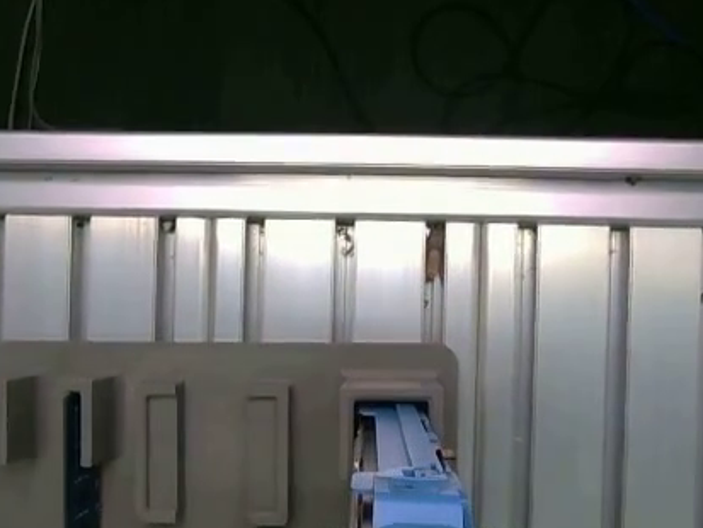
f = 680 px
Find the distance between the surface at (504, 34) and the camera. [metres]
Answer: ~1.144 metres.
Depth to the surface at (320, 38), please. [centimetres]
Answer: ~116.7 centimetres.
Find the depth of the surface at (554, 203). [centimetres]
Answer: ~29.6 centimetres.
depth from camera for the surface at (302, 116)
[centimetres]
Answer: ~116.2 centimetres.
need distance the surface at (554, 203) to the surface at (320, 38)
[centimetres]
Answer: ~95.0 centimetres.
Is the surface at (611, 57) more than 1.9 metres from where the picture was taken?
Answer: No.
